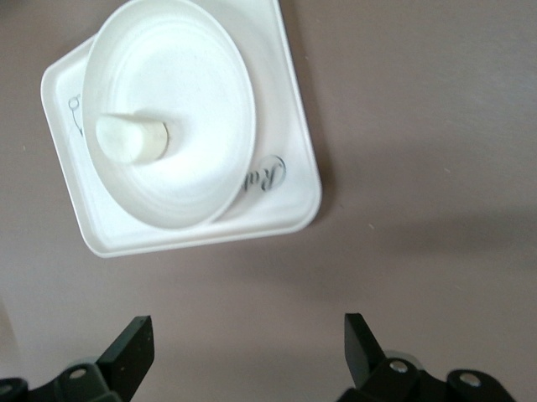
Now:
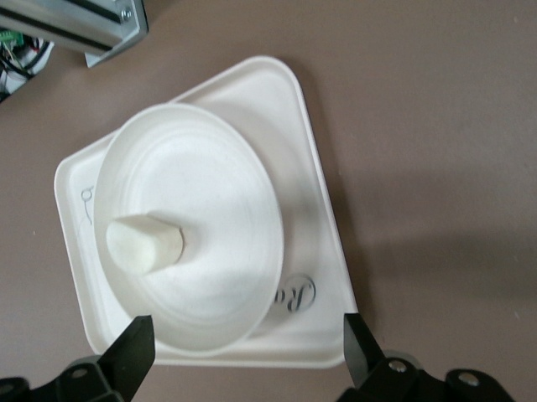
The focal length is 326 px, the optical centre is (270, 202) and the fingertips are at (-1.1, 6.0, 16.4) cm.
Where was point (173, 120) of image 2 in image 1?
[154, 14]
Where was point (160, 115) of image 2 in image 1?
[141, 8]
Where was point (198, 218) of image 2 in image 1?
[181, 112]
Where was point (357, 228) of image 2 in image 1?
[321, 109]
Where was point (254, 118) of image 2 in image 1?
[231, 9]
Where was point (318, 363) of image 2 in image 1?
[287, 228]
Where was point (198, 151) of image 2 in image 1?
[179, 46]
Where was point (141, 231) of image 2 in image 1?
[128, 121]
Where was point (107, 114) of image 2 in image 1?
[87, 19]
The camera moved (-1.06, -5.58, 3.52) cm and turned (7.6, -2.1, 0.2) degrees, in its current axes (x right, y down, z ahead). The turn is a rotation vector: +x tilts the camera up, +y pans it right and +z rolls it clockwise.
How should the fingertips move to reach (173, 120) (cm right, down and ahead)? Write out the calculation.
In image 1: (154, 14)
Lens distortion: small
Corrected for the turn = (154, 14) rotated by (-7.6, 2.1, -0.2) degrees = (174, 70)
Disparity in y = 70 - 120 = -50 px
Pixels from centre = 70 - 202 = -132 px
Depth = (focal length × move down - pixels from centre × move ahead) / disparity = (326 × (-5.58) - (-132) × 3.52) / (-50) = (-1819.08 - (-464.64)) / (-50) = -1354.44 / (-50) = 27.1 cm
Right of the camera = (x - centre x) × depth / focal length = (173 - 270) × 27.1 / 326 = -8.1 cm
Down from the camera = (y - centre y) × depth / focal length = (120 - 202) × 27.1 / 326 = -6.8 cm
From the fingertips = (right, down, depth) - fingertips = (-8.1, -6.8, 27.1) - (-1.1, 6.0, 16.4) = (-7.0, -12.8, 10.7) cm
Would the fingertips close on that exact spot? no
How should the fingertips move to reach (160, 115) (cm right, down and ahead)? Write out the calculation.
In image 1: (141, 8)
Lens distortion: small
Corrected for the turn = (141, 8) rotated by (-7.6, 2.1, -0.2) degrees = (162, 65)
Disparity in y = 65 - 115 = -50 px
Pixels from centre = 65 - 202 = -137 px
Depth = (focal length × move down - pixels from centre × move ahead) / disparity = (326 × (-5.58) - (-137) × 3.52) / (-50) = (-1819.08 - (-482.24)) / (-50) = -1336.84 / (-50) = 26.7 cm
Right of the camera = (x - centre x) × depth / focal length = (160 - 270) × 26.7 / 326 = -9.0 cm
Down from the camera = (y - centre y) × depth / focal length = (115 - 202) × 26.7 / 326 = -7.1 cm
From the fingertips = (right, down, depth) - fingertips = (-9.0, -7.1, 26.7) - (-1.1, 6.0, 16.4) = (-7.9, -13.1, 10.3) cm
Would the fingertips close on that exact spot? no
